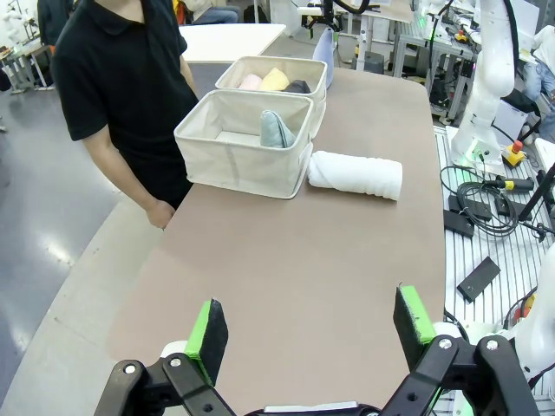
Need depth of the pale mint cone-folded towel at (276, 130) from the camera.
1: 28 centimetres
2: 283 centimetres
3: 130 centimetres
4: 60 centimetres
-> 4
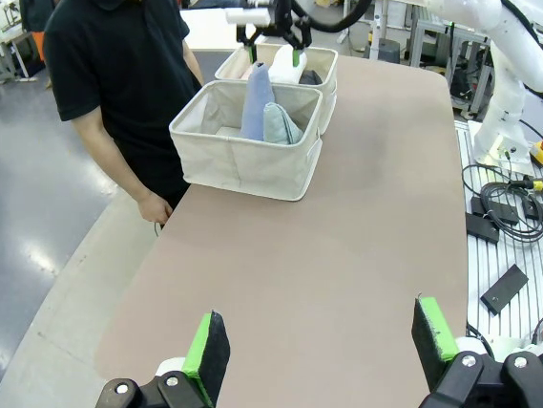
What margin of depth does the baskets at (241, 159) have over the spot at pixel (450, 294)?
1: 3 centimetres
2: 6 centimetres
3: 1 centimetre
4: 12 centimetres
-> 4
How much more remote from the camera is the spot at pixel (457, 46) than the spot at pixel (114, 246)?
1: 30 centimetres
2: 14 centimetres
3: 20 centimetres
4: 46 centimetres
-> 1
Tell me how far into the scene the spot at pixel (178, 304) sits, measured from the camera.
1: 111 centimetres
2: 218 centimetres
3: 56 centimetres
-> 3
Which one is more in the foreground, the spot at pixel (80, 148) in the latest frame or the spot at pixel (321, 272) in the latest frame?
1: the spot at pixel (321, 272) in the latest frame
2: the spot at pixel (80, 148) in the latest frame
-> 1
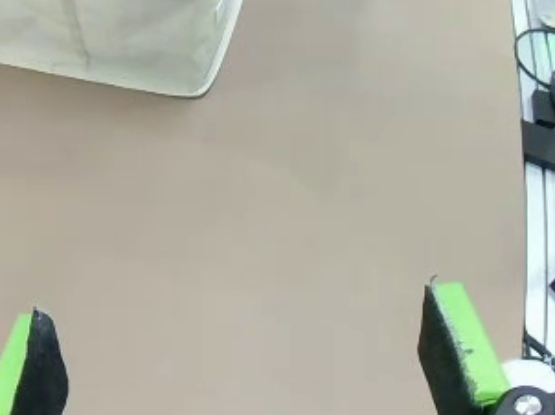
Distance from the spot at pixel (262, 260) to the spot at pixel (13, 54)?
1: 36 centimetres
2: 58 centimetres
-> 1
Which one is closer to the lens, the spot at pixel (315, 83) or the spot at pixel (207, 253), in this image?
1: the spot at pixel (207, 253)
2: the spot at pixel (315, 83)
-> 1
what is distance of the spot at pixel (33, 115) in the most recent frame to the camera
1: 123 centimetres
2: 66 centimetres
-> 2
